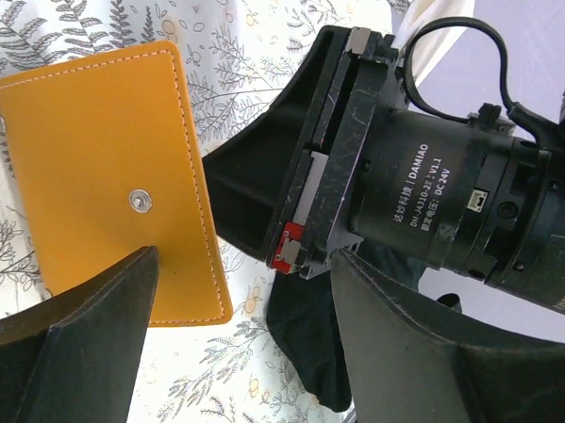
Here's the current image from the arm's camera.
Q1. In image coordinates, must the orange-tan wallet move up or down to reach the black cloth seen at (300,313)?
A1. down

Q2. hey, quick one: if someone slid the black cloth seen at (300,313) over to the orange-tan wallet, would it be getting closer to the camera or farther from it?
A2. closer

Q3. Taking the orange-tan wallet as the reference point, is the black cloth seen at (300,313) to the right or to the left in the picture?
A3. right

